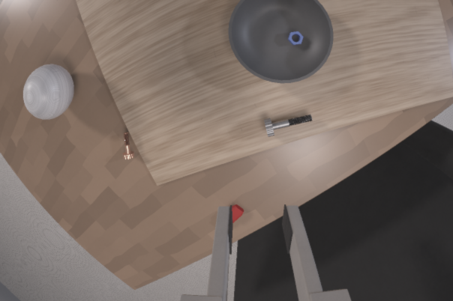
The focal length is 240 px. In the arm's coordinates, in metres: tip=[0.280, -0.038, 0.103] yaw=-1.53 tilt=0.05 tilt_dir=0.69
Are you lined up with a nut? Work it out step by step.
Nut: pixel (299, 36)
Spot straight below the gripper: (254, 152)
Gap right in the image ≈ 0.043 m
Gap up in the image ≈ 0.129 m
Image right, in the arm's axes = (cos(yaw), sin(yaw)) = (cos(-1.53), sin(-1.53)) = (0.041, -0.999)
Image up, in the arm's axes = (-sin(yaw), cos(yaw)) = (0.999, 0.041)
Move = gap right * image right + gap up * image up = 0.043 * (0.041, -0.999) + 0.129 * (0.999, 0.041) = (0.131, -0.038) m
New position = tip + move = (0.280, -0.038) + (0.131, -0.038) = (0.411, -0.076) m
Distance to move = sqrt(0.131^2 + (-0.038)^2) = 0.136 m
Lined up (within 0.02 m)? 0.136 >= 0.02, so no
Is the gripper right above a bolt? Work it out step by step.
Bolt: pixel (285, 123)
Spot straight below the gripper: (254, 152)
Gap right in the image ≈ 0.031 m
Gap up in the image ≈ 0.038 m
Image right, in the arm's axes = (cos(yaw), sin(yaw)) = (cos(-1.53), sin(-1.53)) = (0.041, -0.999)
Image up, in the arm's axes = (-sin(yaw), cos(yaw)) = (0.999, 0.041)
Move = gap right * image right + gap up * image up = 0.031 * (0.041, -0.999) + 0.038 * (0.999, 0.041) = (0.039, -0.029) m
New position = tip + move = (0.280, -0.038) + (0.039, -0.029) = (0.319, -0.067) m
Distance to move = sqrt(0.039^2 + (-0.029)^2) = 0.049 m
Lined up (within 0.02 m)? 0.049 >= 0.02, so no
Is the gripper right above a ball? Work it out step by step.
Ball: pixel (48, 91)
Spot straight below the gripper: (254, 152)
Gap right in the image ≈ -0.215 m
Gap up in the image ≈ 0.099 m
Image right, in the arm's axes = (cos(yaw), sin(yaw)) = (cos(-1.53), sin(-1.53)) = (0.041, -0.999)
Image up, in the arm's axes = (-sin(yaw), cos(yaw)) = (0.999, 0.041)
Move = gap right * image right + gap up * image up = -0.215 * (0.041, -0.999) + 0.099 * (0.999, 0.041) = (0.090, 0.219) m
New position = tip + move = (0.280, -0.038) + (0.090, 0.219) = (0.370, 0.181) m
Distance to move = sqrt(0.090^2 + 0.219^2) = 0.237 m
Lined up (within 0.02 m)? 0.237 >= 0.02, so no
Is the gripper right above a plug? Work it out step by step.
Plug: pixel (236, 212)
Spot straight below the gripper: (254, 152)
Gap right in the image ≈ -0.022 m
Gap up in the image ≈ -0.077 m
Image right, in the arm's axes = (cos(yaw), sin(yaw)) = (cos(-1.53), sin(-1.53)) = (0.041, -0.999)
Image up, in the arm's axes = (-sin(yaw), cos(yaw)) = (0.999, 0.041)
Move = gap right * image right + gap up * image up = -0.022 * (0.041, -0.999) + (-0.077) * (0.999, 0.041) = (-0.078, 0.019) m
New position = tip + move = (0.280, -0.038) + (-0.078, 0.019) = (0.202, -0.019) m
Distance to move = sqrt((-0.078)^2 + 0.019^2) = 0.080 m
Lined up (within 0.02 m)? 0.080 >= 0.02, so no
